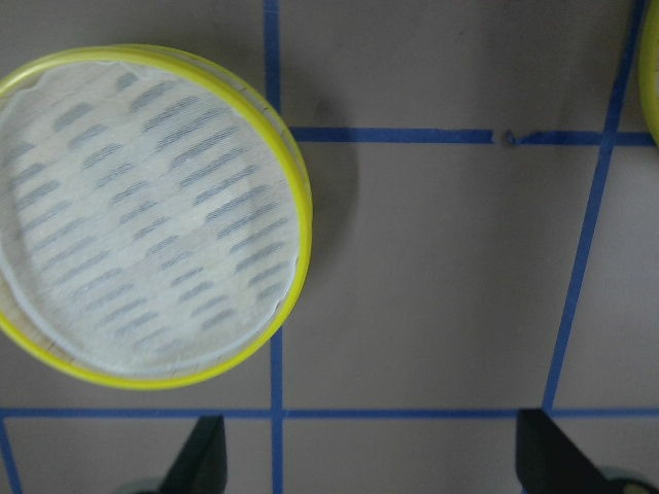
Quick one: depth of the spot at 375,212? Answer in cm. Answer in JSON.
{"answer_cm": 35.5}

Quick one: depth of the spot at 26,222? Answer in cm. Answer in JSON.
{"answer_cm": 31.9}

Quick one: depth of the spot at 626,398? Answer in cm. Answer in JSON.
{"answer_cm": 42.2}

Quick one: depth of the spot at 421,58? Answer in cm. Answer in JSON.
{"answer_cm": 31.8}

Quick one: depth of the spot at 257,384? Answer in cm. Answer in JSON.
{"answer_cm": 40.6}

